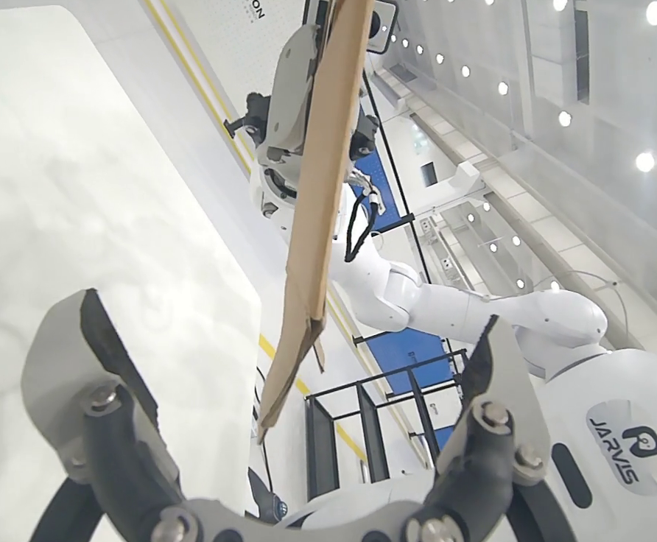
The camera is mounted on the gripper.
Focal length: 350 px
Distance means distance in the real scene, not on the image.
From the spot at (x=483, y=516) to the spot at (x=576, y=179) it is 215.9 in.
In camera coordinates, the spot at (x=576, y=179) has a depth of 176.9 in.
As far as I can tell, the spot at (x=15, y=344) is 9.7 in from the camera.
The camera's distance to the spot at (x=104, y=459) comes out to 2.5 in.
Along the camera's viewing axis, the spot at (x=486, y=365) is 4.0 in out.
